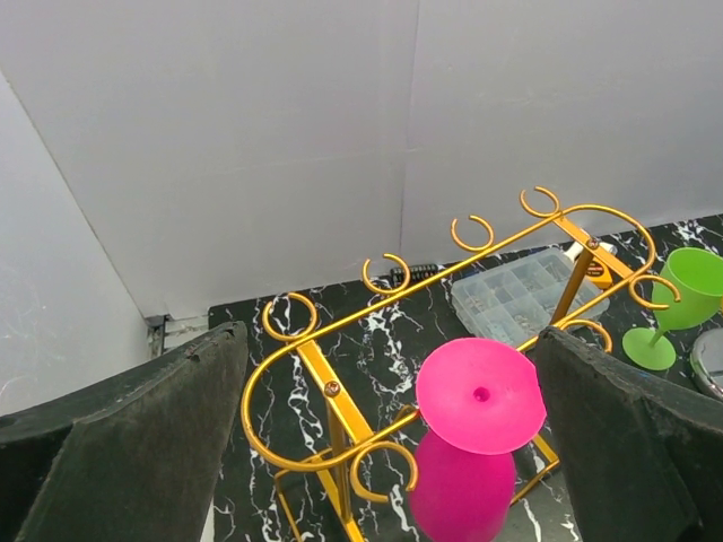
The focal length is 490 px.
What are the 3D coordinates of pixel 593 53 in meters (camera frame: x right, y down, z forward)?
(0.302, -0.283, 0.612)

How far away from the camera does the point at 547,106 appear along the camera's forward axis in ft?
2.137

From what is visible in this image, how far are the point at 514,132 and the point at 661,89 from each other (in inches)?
9.04

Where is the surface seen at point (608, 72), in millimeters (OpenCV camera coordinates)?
(334, -268, 636)

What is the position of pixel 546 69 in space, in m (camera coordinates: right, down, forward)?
(0.238, -0.260, 0.614)

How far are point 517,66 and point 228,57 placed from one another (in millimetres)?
347

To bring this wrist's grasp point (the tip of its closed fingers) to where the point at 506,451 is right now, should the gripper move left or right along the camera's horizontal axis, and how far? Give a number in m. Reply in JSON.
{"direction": "right", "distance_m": 0.067}

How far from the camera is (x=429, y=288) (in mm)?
783

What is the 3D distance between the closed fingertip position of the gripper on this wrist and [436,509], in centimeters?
23.9

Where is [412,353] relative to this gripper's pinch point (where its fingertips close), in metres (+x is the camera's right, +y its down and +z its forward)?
(0.066, 0.100, 0.547)

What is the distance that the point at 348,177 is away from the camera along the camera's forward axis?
665mm

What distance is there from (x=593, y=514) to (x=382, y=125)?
0.571m

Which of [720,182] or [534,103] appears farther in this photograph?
[720,182]

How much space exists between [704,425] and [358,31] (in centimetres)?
55.0

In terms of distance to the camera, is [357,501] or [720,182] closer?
[357,501]

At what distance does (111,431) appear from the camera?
8.2cm

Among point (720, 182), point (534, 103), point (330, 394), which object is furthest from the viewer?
point (720, 182)

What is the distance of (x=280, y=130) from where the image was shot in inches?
23.60

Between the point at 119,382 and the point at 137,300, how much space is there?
0.702m

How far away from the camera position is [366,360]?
27.20 inches

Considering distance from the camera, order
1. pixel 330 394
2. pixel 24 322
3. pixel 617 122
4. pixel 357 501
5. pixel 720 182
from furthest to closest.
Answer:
pixel 720 182
pixel 617 122
pixel 357 501
pixel 24 322
pixel 330 394

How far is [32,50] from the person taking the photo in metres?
0.491

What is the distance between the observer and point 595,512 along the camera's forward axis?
4.00 inches

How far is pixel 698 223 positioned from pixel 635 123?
314 millimetres

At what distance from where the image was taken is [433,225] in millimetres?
757

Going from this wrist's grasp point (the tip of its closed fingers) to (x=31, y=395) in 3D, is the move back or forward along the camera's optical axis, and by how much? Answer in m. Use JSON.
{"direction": "forward", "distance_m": 0.292}
